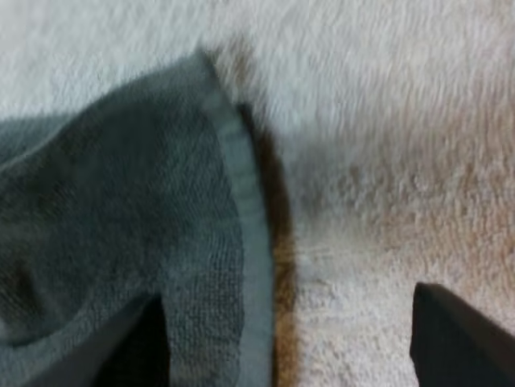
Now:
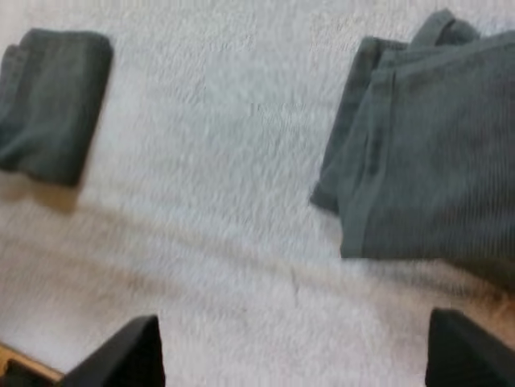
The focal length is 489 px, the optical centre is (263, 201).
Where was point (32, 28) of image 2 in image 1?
out of view
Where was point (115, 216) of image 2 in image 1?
out of view
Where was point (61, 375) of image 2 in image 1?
out of view
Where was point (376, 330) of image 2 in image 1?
out of view
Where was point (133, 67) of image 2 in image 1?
out of view
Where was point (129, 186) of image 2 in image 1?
out of view
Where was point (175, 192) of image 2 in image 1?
out of view
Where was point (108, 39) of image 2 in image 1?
out of view
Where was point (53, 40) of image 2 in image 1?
out of view
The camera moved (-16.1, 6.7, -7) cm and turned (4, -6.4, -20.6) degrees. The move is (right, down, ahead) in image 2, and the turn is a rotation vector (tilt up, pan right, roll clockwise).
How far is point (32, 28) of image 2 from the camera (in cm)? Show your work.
In image 1: out of view, so can't triangulate
Depth ~ 52.3 cm
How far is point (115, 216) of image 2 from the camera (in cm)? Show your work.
In image 1: out of view, so can't triangulate
Depth ~ 44.7 cm
